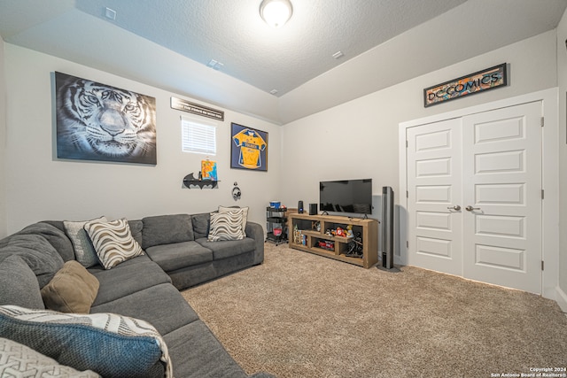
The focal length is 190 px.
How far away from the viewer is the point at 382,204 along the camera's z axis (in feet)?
9.45

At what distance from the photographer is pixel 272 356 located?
135 cm

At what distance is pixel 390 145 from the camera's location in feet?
10.2

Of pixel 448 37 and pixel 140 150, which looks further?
pixel 140 150

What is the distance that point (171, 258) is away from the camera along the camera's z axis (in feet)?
7.05

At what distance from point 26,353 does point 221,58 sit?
10.6ft

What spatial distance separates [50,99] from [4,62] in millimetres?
450

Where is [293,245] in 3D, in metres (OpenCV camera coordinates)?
(0.20, 1.12, 3.85)

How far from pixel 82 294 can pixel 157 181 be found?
6.94 feet

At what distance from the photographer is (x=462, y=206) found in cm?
253

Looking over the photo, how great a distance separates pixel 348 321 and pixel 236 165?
3177mm

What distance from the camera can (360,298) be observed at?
204 cm

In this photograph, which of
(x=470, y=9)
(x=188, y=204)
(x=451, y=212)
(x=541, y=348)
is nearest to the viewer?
(x=541, y=348)

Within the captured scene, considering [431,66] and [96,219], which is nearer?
[96,219]

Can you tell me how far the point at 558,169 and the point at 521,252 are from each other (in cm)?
95

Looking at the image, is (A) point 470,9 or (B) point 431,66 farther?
(B) point 431,66

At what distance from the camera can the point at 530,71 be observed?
2.14m

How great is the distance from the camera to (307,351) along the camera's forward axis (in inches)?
54.6

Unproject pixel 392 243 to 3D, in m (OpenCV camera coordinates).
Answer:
(1.54, 0.77, 2.76)

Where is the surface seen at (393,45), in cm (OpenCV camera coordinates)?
(142, -184, 250)

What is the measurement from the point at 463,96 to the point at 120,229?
14.8ft

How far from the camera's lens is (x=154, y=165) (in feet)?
9.80

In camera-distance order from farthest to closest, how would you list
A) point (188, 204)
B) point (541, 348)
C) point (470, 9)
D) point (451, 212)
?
point (188, 204) → point (451, 212) → point (470, 9) → point (541, 348)
